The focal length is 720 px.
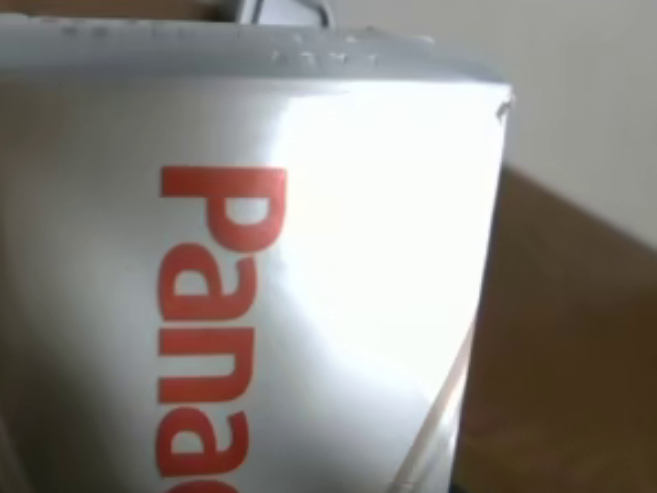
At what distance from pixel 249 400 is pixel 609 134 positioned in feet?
2.816

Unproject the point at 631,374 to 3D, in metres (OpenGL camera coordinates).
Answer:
(0.347, -0.150, -0.913)

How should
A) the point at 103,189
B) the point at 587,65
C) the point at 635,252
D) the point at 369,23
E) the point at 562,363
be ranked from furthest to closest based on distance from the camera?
the point at 635,252
the point at 562,363
the point at 587,65
the point at 369,23
the point at 103,189

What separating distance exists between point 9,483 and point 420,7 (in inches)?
26.16

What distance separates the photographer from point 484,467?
0.677 meters

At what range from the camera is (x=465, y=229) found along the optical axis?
6.8 cm

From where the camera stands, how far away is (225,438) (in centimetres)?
6.5

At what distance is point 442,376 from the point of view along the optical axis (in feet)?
0.237

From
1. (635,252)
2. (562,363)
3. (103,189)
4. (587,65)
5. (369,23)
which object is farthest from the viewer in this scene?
(635,252)

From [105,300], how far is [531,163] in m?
0.879

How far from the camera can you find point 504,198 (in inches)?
34.26

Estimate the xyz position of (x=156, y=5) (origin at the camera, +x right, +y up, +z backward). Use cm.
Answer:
(-15.1, 21.0, -61.2)

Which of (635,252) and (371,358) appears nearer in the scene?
(371,358)

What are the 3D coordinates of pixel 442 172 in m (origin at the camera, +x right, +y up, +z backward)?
(0.009, 0.006, -0.065)

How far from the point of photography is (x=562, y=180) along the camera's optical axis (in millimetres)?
933

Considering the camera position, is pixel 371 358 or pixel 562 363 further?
pixel 562 363

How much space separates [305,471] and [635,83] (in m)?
0.796

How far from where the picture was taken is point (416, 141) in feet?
0.207

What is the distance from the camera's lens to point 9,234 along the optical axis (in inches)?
2.23

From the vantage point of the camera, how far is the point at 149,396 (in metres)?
0.063

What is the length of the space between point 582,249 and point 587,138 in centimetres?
15.3

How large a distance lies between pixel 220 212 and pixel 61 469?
2.8 centimetres
